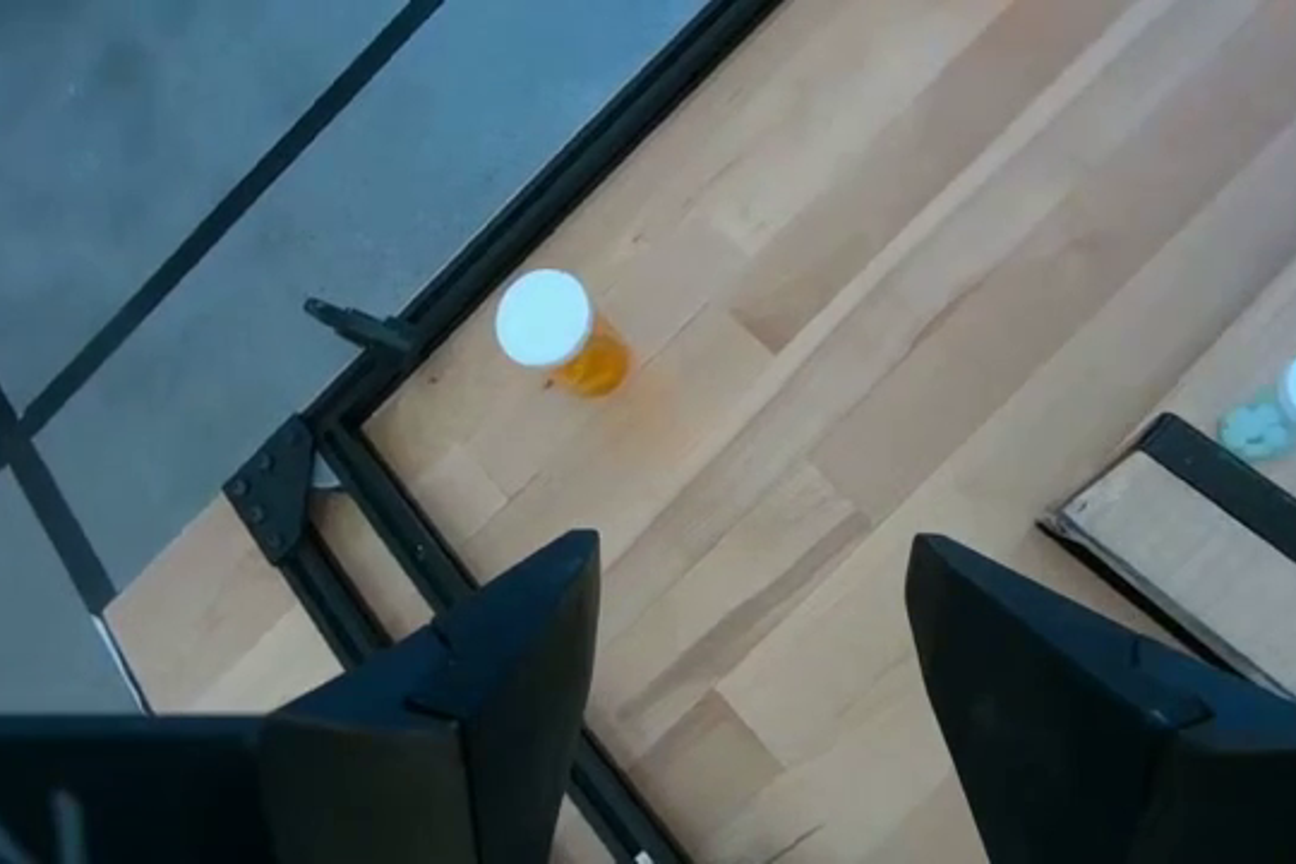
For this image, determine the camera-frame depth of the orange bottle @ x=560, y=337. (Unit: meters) 0.345 m
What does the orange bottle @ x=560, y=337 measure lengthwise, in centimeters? 7.4 cm
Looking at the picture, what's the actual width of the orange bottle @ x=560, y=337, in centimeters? 3.7 cm
